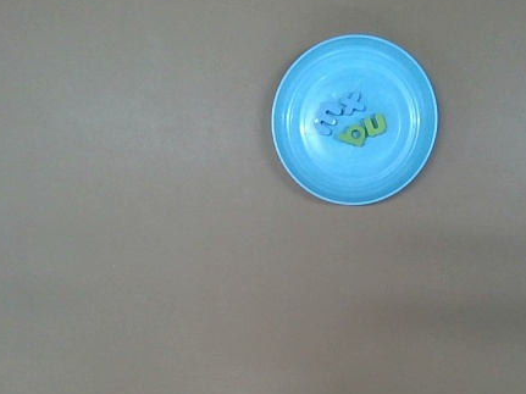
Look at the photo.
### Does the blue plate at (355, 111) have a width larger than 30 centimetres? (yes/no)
No

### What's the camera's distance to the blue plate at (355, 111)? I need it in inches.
23.0

